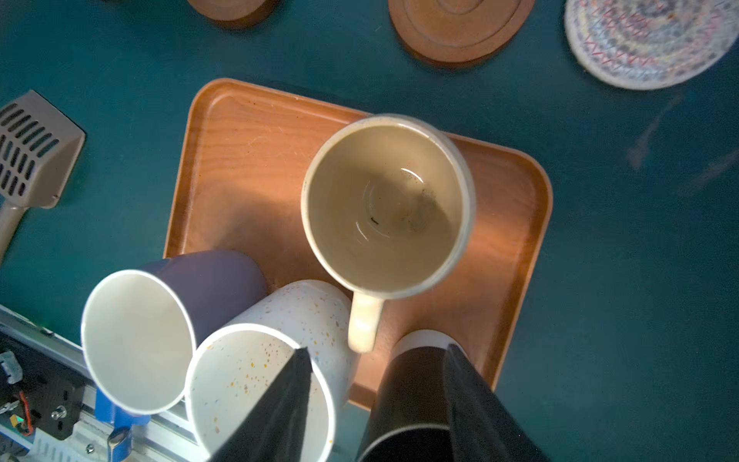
The fingertips would draw level with the black cup at (407,399) after a forward move of 17 millimeters.
The sideways correction needed to align the end effector with the black cup at (407,399) is 20 millimeters right.
Relative to where the jaws point in the wrist view, the black cup at (407,399) is 52 millimeters down.
